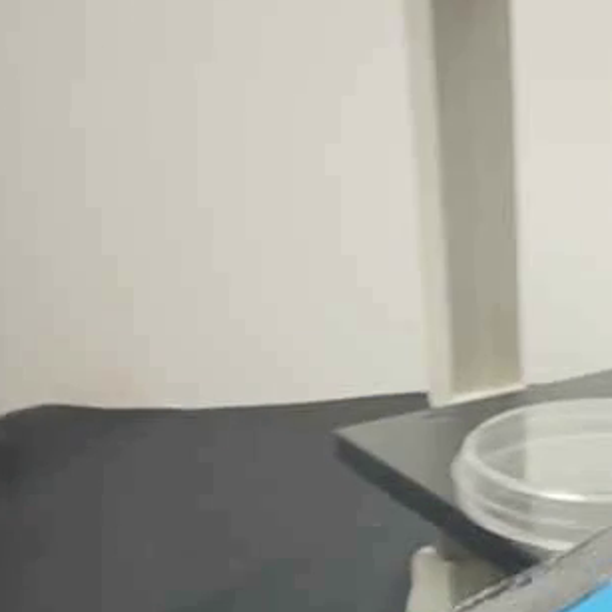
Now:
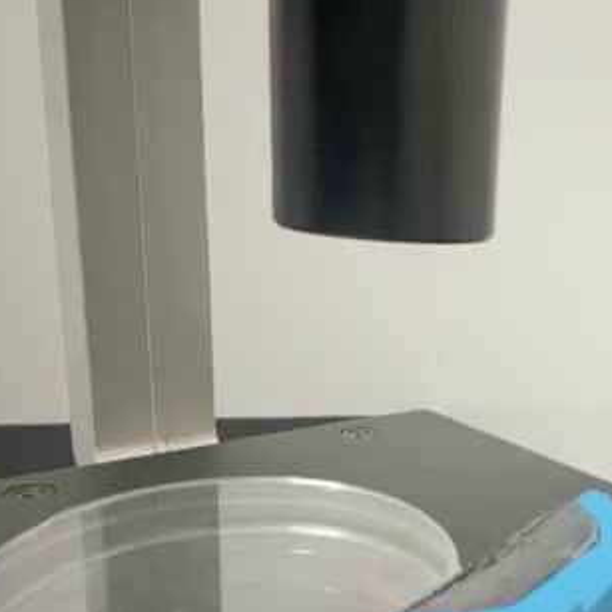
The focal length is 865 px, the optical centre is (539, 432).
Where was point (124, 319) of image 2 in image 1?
[463, 314]
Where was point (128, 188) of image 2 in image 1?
[470, 222]
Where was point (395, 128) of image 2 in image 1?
out of view
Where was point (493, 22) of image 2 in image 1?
out of view
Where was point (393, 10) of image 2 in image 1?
out of view
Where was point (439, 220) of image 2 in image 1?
out of view
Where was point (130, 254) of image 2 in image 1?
[469, 268]
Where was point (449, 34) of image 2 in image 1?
out of view
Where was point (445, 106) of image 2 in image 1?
out of view
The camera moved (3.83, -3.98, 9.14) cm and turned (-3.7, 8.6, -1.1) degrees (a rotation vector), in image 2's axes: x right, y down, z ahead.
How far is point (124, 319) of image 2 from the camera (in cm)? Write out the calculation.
Same point in image 1: (463, 314)
Lens distortion: small
Corrected for the turn = (463, 314) rotated by (3.7, -8.6, 1.1) degrees = (331, 250)
Parallax in x = 331 - 124 = 207 px
Pixels from centre = 331 - 539 = -208 px
Depth = (focal length * move right - pixels from centre * move ahead) / parallax = (865 * 3.83 - (-208) * 9.14) / 207 = (3312.95 - (-1901.12)) / 207 = 5214.07 / 207 = 25.2 cm
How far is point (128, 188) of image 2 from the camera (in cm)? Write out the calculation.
Same point in image 1: (470, 222)
Lens distortion: small
Corrected for the turn = (470, 222) rotated by (3.7, -8.6, 1.1) degrees = (339, 153)
Parallax in x = 339 - 128 = 211 px
Pixels from centre = 339 - 539 = -200 px
Depth = (focal length * move right - pixels from centre * move ahead) / parallax = (865 * 3.83 - (-200) * 9.14) / 211 = (3312.95 - (-1828)) / 211 = 5140.95 / 211 = 24.4 cm
